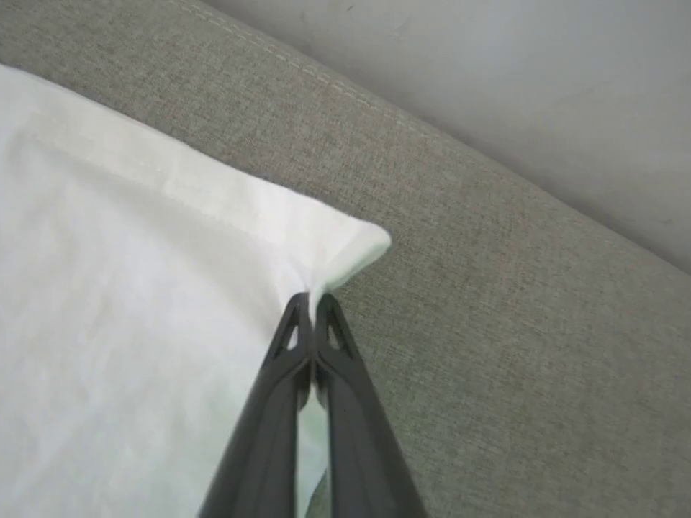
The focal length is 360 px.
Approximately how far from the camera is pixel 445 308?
137 millimetres

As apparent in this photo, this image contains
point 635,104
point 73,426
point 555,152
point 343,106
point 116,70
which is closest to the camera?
point 73,426

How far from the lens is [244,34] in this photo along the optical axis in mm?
147

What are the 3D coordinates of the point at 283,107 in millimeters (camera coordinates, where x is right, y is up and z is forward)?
(-24, 60, 138)

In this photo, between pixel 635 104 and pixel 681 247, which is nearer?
pixel 635 104

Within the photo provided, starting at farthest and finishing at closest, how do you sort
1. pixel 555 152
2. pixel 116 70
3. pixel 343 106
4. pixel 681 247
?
pixel 681 247 → pixel 555 152 → pixel 343 106 → pixel 116 70

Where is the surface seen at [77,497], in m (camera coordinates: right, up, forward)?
(-0.079, -0.070, 0.095)

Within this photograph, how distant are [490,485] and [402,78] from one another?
0.24m

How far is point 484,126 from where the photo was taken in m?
0.26

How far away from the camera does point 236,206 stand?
12.8cm

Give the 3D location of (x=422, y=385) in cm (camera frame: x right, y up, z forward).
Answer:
(2.7, -4.5, 13.0)

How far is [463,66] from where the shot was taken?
21.7cm

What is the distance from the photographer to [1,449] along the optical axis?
0.09 m

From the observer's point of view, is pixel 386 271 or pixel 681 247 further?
pixel 681 247

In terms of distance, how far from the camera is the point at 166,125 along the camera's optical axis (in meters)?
0.12

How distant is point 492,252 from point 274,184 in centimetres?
9.1

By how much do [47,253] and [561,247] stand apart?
0.654 feet

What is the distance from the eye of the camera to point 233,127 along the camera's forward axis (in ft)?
0.42

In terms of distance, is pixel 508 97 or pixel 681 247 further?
pixel 681 247

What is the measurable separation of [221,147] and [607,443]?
194 mm

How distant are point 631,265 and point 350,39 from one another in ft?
0.67

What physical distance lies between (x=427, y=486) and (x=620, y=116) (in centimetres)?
22.0

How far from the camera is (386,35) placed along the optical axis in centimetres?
21.6
